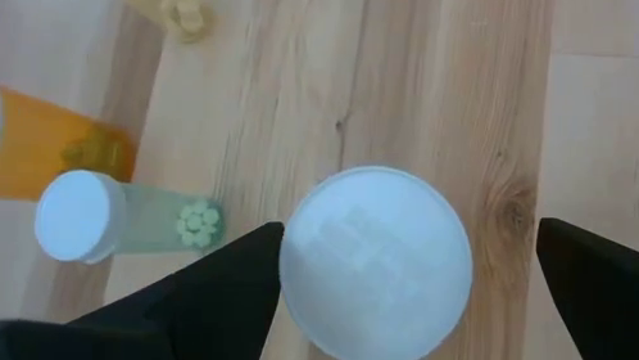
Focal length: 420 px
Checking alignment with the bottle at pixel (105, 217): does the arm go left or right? Left.
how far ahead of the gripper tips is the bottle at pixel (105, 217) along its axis 9 millimeters.
